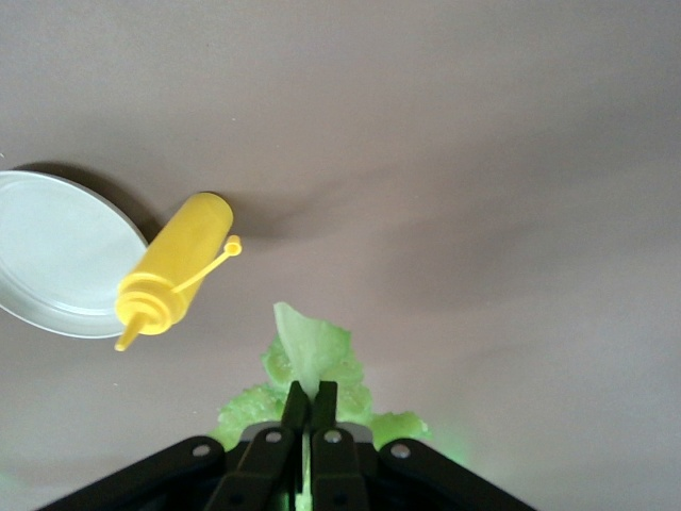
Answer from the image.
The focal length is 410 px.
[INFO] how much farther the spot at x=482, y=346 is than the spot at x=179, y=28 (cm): 17.1
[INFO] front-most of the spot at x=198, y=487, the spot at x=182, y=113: spot at x=198, y=487
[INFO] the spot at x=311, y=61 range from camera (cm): 31.9
